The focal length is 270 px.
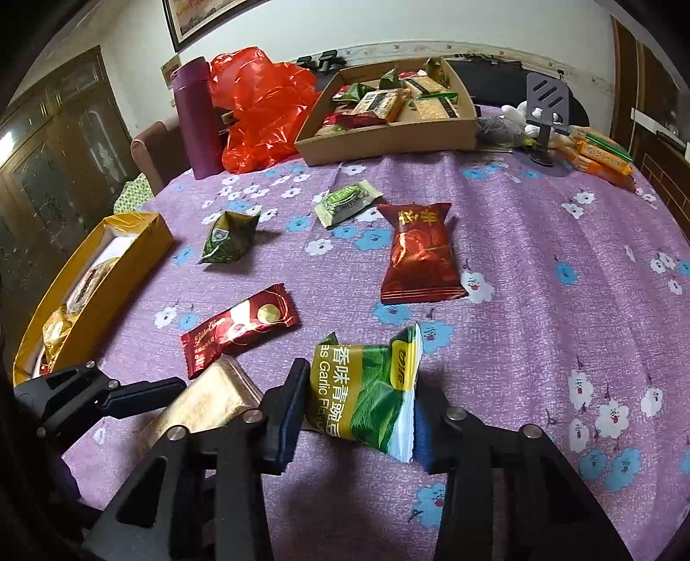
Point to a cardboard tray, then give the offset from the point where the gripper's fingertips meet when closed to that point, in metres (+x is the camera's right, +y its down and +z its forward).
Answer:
[388, 138], offset (0.037, -0.200, 0.109)

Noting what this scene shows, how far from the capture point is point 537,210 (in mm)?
181

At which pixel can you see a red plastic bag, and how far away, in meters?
[263,108], 0.292 meters

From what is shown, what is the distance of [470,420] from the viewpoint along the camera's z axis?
7.3 cm

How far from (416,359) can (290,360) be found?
7.7cm

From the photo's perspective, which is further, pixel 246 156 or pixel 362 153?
pixel 246 156

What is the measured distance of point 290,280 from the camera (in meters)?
0.18

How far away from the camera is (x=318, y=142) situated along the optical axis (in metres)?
0.25

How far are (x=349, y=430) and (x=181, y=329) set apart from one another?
0.501 ft

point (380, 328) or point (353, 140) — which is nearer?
point (380, 328)

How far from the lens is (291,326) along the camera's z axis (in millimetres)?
157

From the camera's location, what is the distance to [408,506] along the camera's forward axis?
8.5 centimetres

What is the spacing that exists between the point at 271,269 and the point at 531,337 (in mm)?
179

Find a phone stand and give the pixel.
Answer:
(546, 108)

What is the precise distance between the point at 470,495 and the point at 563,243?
0.651ft

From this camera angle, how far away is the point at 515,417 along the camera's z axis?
0.10 meters

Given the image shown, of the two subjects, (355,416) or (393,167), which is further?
(393,167)

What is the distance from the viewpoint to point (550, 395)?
9.7cm

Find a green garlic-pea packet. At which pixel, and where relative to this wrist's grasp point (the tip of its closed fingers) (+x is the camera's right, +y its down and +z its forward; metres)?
[366, 393], offset (0.005, -0.001, -0.035)

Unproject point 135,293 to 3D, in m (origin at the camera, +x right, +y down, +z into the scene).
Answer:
(-0.230, -0.004, 0.213)

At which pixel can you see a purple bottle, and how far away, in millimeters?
(193, 117), 297 millimeters

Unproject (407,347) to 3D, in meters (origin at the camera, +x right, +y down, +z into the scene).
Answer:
(0.021, 0.019, 0.098)
